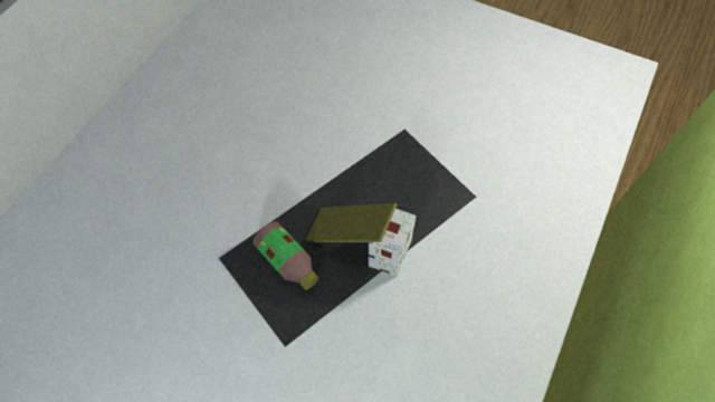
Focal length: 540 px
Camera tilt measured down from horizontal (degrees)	62
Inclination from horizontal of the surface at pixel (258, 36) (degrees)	0
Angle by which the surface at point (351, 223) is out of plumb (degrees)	51
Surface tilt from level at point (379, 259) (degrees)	90
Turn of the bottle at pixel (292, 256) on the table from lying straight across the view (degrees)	48
